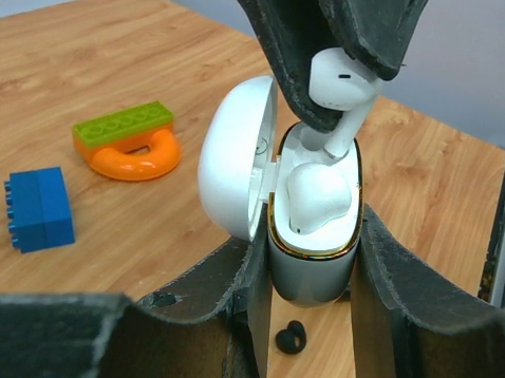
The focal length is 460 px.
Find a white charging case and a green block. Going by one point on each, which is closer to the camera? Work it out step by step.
White charging case: pixel (244, 170), depth ≈ 9.5 cm
Green block: pixel (105, 130), depth ≈ 45.2 cm
Compare the depths: 9.5 < 45.2
Closer to the camera: white charging case
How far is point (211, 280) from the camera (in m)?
0.085
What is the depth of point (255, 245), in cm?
10.5
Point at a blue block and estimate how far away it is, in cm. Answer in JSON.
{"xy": [39, 212], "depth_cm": 35.3}
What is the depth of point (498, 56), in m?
0.671
